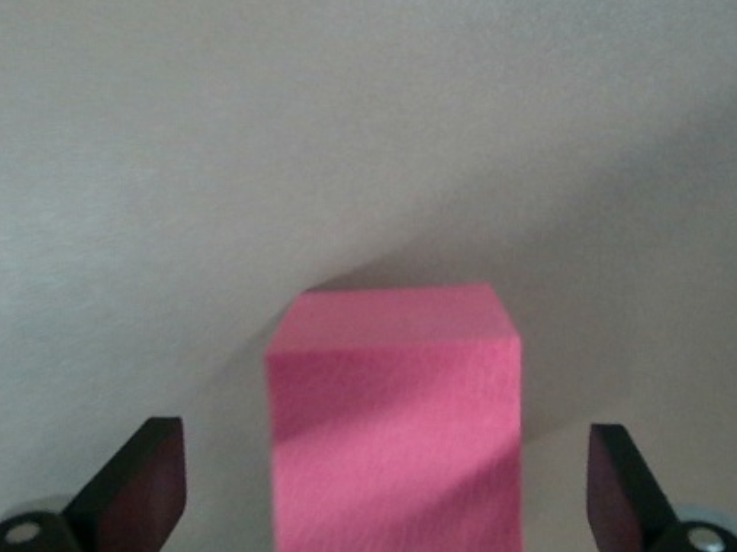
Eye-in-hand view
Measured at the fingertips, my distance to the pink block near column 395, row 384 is 0.02 metres.
